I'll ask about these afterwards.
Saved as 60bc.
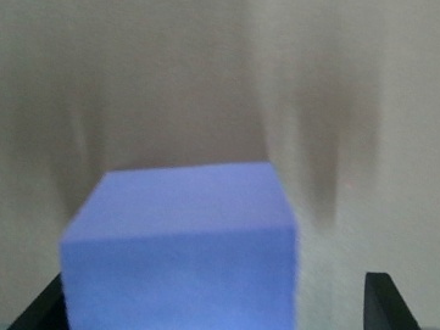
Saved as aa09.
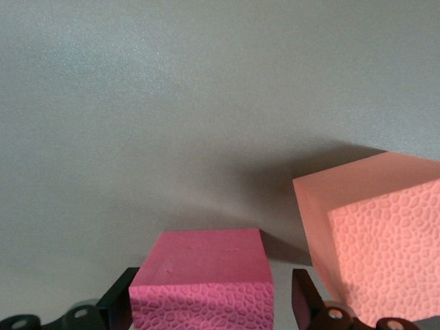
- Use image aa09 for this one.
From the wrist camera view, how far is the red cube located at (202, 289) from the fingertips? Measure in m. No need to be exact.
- 0.05 metres
